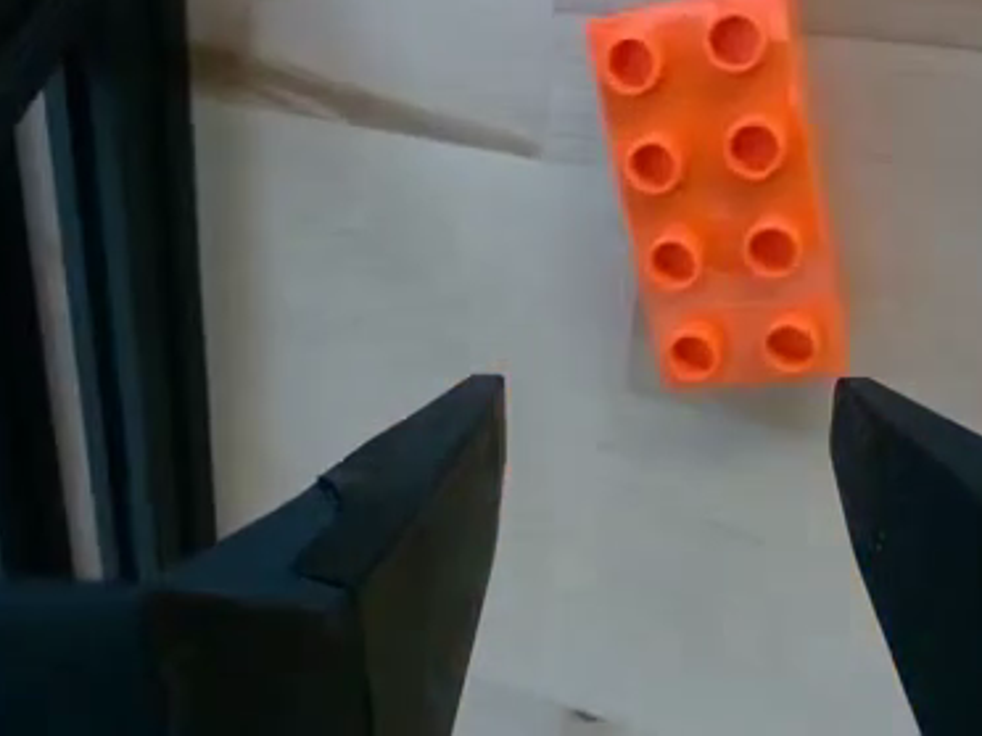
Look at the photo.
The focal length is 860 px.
| jaw tip to the orange block distance | 42 mm |
